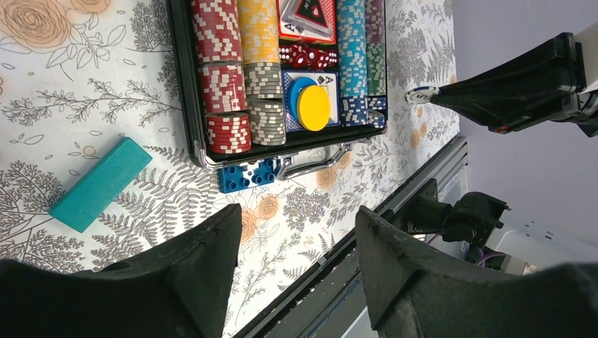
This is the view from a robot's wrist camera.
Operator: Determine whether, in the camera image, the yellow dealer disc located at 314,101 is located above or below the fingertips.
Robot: Above.
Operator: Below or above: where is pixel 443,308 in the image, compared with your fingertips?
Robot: Below.
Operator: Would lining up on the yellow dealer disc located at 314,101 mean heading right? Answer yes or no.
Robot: yes
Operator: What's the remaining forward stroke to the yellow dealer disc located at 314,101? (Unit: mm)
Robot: 194 millimeters forward.
